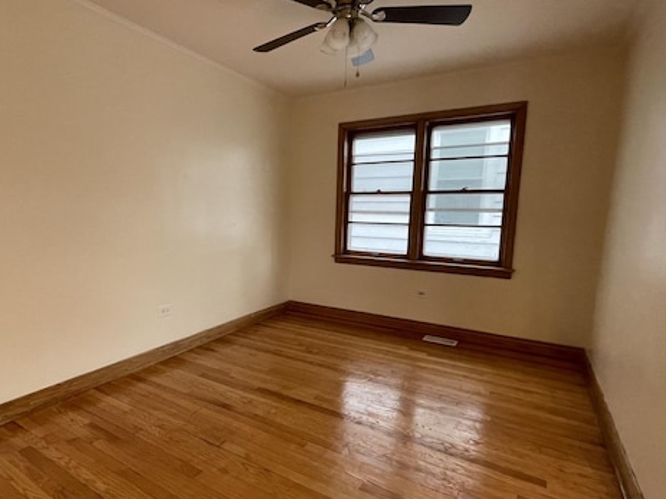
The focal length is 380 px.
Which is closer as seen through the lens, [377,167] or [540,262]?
[540,262]

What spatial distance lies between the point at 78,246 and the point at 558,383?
364 centimetres

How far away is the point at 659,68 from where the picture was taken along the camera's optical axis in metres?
2.19

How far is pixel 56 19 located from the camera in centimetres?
216

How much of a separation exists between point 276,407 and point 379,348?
1441 millimetres

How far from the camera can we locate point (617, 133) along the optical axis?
3.23 metres

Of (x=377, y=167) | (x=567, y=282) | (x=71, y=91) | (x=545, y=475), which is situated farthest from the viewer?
(x=377, y=167)

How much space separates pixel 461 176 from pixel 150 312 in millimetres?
3138

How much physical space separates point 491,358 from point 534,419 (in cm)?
101

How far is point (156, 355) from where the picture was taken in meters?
2.94

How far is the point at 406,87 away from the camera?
3.93 metres

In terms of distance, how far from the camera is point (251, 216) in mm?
4007

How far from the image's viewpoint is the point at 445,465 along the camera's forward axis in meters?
1.92

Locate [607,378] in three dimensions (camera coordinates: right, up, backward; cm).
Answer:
(167, -81, -250)

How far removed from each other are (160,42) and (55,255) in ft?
5.85

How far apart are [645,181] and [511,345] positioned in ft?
6.30

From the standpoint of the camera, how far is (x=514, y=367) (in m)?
3.30

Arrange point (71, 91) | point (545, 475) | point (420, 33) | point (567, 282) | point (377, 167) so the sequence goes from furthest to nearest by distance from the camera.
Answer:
point (377, 167)
point (567, 282)
point (420, 33)
point (71, 91)
point (545, 475)

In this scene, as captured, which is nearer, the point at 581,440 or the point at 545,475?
the point at 545,475

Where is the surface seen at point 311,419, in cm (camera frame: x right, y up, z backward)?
(-15, -105, -226)

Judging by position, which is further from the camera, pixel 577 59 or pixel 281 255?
pixel 281 255

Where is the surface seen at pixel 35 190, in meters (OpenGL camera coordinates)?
(-1.80, 0.35, -2.09)

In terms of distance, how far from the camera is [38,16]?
6.79ft
